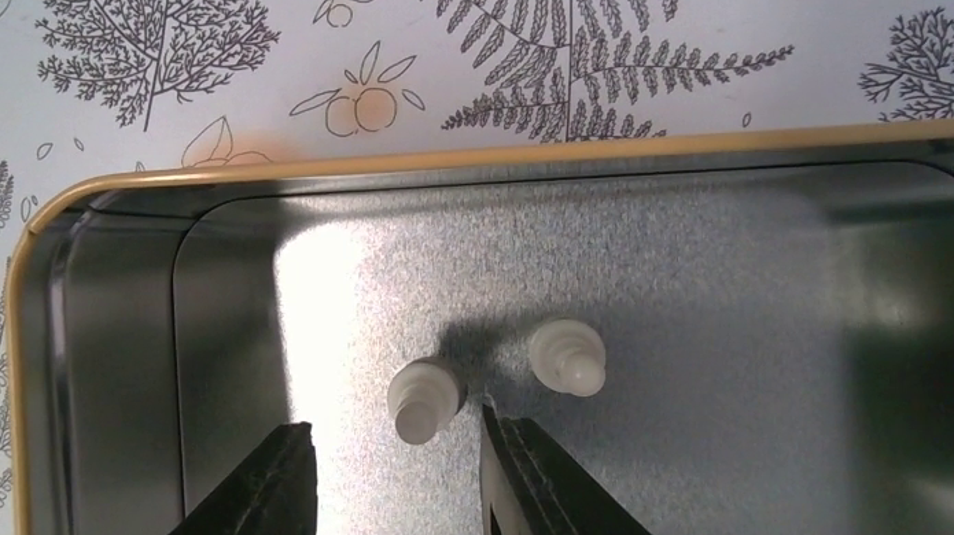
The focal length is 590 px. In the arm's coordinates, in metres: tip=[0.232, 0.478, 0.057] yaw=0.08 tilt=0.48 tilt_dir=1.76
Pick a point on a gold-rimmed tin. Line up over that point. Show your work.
Gold-rimmed tin: pixel (363, 165)
Where the gripper would land: (417, 422)
Error right in the image: about -0.005 m
Error up in the image: about 0.046 m
Image right, in the arm's axes = (cos(yaw), sin(yaw)) = (cos(0.08), sin(0.08)) = (0.997, 0.080)
Image up, in the arm's axes = (-sin(yaw), cos(yaw)) = (-0.080, 0.997)
Move = error right * image right + error up * image up = -0.005 * (0.997, 0.080) + 0.046 * (-0.080, 0.997) = (-0.009, 0.045) m
Target = tip + move = (0.232, 0.478) + (-0.009, 0.045) = (0.223, 0.523) m
Distance to move = sqrt((-0.009)^2 + 0.045^2) = 0.046 m
Lined up already (within 0.02 m)? 0.046 >= 0.02, so no
